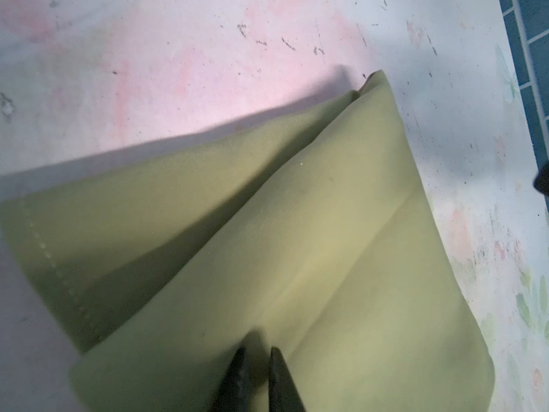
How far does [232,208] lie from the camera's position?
0.098 metres

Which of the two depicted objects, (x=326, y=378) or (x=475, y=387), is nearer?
(x=326, y=378)

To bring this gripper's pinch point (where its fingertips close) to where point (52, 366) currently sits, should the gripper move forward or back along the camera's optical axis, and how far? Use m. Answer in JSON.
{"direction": "back", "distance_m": 0.025}

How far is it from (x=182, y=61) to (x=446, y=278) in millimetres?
227

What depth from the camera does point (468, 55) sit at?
12.28 inches

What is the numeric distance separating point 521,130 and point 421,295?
0.417 meters

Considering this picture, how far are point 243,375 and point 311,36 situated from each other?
0.174m

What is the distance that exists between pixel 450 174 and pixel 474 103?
0.123m

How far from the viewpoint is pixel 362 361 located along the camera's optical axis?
0.121 metres

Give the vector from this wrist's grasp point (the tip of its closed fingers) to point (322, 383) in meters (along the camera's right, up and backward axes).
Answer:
(0.030, -0.021, -0.016)

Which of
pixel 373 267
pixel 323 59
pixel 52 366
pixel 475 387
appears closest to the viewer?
pixel 52 366

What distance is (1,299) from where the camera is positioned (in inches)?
2.41

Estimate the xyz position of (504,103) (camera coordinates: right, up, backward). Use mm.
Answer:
(331, 138, -372)

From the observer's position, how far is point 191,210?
8.9cm

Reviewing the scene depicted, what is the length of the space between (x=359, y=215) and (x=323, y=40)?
0.363 ft

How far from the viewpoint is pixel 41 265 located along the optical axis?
0.208 ft

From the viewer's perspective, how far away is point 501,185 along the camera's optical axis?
0.325 metres

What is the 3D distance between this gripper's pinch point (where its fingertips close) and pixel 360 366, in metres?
0.064

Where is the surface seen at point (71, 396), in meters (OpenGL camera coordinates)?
(-0.066, -0.057, -0.066)

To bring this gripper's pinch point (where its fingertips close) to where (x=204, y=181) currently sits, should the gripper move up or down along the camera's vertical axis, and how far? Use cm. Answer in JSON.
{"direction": "up", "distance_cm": 6.6}

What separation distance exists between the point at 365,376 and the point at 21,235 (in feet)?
0.515

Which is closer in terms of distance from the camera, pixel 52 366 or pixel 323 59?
pixel 52 366

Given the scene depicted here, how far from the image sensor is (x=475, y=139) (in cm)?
29.4

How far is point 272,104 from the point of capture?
128 mm

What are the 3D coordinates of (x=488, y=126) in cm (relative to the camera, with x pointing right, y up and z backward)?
(27.2, 9.4, -32.5)

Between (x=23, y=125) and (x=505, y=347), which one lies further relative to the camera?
(x=505, y=347)

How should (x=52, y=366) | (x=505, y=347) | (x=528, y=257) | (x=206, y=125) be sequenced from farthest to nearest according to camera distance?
1. (x=528, y=257)
2. (x=505, y=347)
3. (x=206, y=125)
4. (x=52, y=366)
